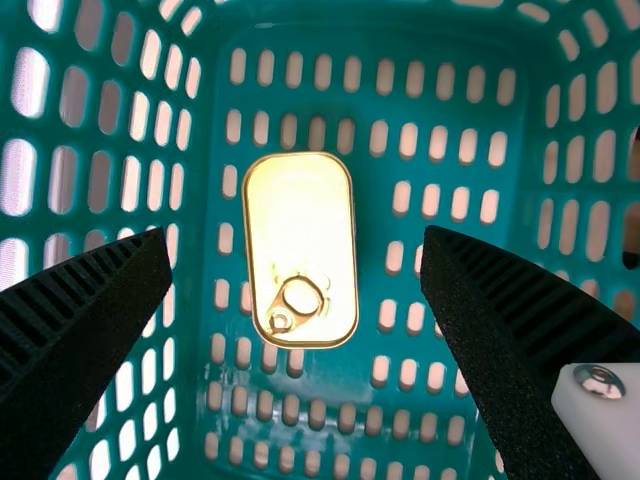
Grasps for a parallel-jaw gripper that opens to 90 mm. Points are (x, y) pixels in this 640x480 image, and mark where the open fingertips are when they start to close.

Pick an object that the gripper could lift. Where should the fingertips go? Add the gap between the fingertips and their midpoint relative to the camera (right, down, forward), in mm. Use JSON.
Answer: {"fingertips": [[239, 248], [375, 243]], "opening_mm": 79, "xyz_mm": [-8, 7, 228]}

